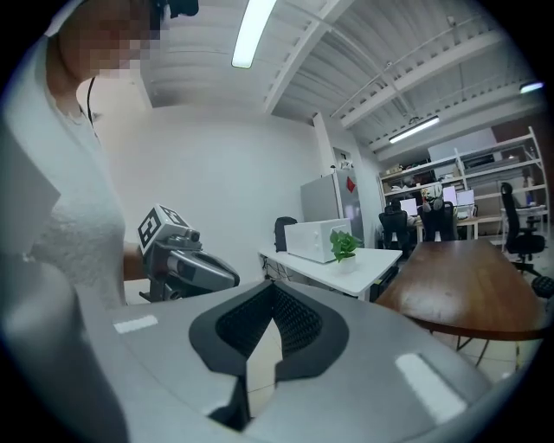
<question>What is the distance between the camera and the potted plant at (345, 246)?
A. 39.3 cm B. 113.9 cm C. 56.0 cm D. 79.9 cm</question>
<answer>C.</answer>
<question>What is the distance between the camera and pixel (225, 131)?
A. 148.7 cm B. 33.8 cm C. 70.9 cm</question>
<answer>A.</answer>
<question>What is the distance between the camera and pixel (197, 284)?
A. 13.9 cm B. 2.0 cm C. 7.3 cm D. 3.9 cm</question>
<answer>A.</answer>
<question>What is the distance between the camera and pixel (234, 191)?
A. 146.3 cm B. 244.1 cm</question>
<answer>A.</answer>
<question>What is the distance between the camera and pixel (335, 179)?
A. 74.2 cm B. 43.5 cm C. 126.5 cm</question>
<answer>C.</answer>
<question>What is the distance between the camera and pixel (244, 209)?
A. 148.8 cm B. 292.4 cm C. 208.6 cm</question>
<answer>A.</answer>
